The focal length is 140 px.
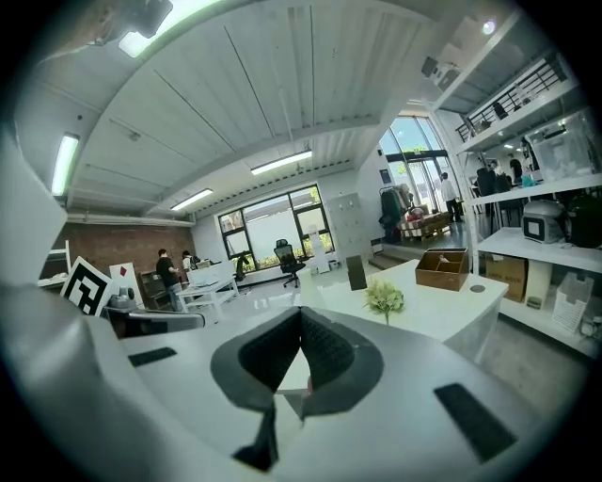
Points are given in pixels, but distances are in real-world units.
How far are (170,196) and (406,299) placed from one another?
3761mm

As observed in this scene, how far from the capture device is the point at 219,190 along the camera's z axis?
338.0 centimetres

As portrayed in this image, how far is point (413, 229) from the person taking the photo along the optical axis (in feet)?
8.57

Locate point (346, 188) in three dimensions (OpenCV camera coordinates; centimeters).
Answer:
(132.5, -143.8, 385.8)

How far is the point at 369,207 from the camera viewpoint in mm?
3774

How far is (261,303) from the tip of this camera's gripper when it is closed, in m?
2.95

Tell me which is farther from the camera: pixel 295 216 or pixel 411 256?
pixel 295 216

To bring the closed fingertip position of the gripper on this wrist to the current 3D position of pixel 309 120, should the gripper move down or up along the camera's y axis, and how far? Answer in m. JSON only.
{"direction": "up", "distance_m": 1.948}

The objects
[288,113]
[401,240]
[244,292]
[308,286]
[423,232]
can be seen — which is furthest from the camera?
[244,292]

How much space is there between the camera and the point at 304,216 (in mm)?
4281

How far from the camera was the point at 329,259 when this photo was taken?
12.902 ft

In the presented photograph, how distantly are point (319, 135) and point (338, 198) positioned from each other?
5.507ft

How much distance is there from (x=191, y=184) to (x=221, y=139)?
3.600 feet

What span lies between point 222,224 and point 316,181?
10.891 ft

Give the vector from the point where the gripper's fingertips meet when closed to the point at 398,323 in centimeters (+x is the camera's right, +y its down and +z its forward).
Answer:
(30.1, 20.2, 23.4)

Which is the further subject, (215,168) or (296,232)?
(296,232)

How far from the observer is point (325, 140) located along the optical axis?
254.8 centimetres

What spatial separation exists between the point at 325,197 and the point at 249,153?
242.7cm

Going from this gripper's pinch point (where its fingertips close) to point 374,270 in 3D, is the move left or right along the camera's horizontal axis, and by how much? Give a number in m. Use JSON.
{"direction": "right", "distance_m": 1.515}

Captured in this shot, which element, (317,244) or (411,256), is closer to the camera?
(411,256)

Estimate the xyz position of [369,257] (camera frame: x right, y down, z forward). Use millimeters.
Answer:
(1745, 478, 3390)

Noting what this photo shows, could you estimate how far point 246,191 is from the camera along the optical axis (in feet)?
13.08

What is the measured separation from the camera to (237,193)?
3.93 m

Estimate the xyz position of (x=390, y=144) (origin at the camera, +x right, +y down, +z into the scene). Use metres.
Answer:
(3.038, -3.172, 3.788)

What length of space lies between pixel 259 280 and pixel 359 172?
14.430 feet

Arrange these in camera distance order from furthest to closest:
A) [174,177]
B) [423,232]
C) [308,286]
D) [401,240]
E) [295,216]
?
[295,216] → [401,240] → [423,232] → [174,177] → [308,286]

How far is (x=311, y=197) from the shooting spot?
4.23m
